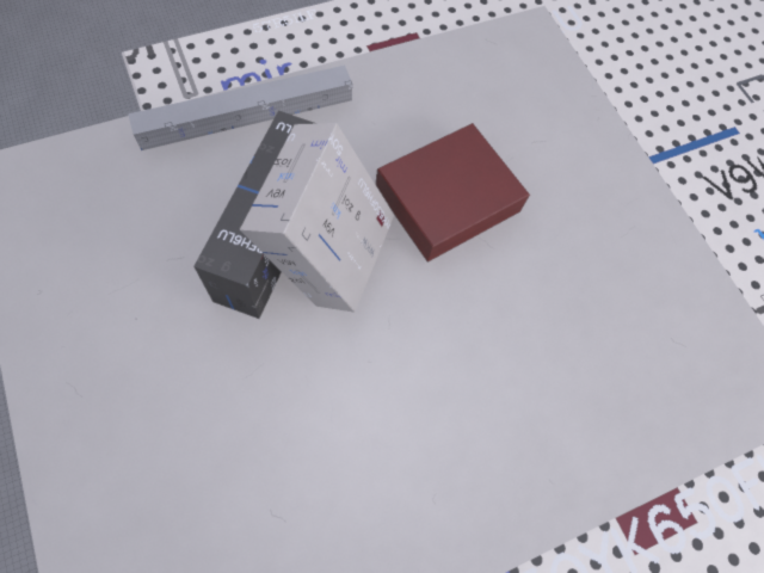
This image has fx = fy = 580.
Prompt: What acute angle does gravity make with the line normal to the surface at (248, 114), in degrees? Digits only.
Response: 89

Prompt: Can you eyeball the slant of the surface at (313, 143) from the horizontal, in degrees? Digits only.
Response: 29

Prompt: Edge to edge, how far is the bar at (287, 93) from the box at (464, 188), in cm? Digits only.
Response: 7.0

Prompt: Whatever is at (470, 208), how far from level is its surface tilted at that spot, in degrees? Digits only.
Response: 0

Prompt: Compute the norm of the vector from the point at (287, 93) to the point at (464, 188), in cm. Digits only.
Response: 13.7

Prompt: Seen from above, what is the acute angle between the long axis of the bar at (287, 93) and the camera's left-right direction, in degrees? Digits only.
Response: 20

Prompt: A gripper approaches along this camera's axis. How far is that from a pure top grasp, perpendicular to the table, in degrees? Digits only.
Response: 23

